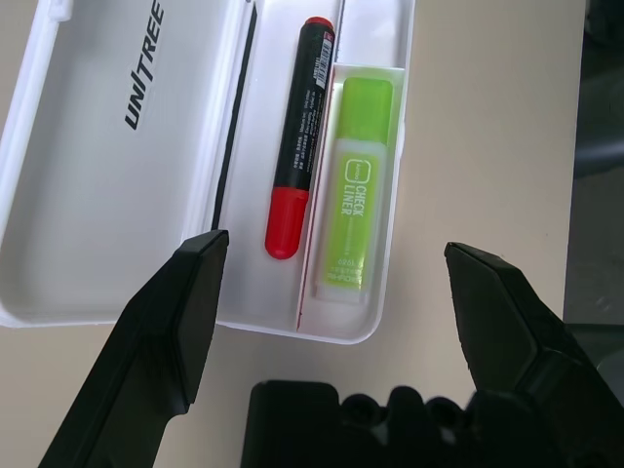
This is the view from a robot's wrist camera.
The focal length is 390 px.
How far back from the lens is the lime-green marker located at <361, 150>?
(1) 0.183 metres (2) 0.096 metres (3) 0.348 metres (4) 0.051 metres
(1) 0.183 metres
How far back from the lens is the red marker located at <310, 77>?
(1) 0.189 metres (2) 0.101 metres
(1) 0.189 metres
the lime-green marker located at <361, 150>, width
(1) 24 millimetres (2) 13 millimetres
(1) 24 millimetres
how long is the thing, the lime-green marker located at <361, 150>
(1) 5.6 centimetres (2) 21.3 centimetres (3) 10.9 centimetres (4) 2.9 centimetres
(3) 10.9 centimetres
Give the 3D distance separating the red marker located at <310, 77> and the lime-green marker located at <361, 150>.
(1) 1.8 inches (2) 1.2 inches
(1) 1.8 inches
